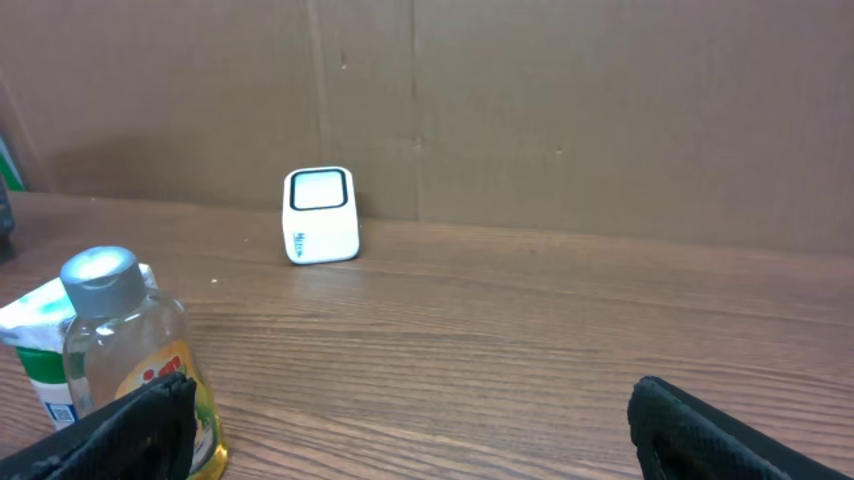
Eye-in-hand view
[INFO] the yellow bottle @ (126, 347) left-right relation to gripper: left
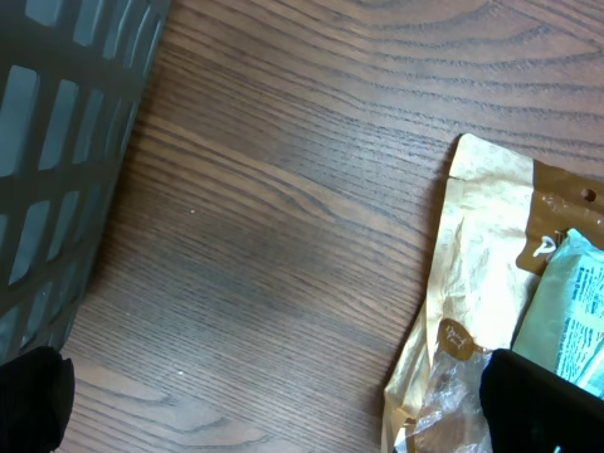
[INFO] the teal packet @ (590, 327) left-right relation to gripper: right
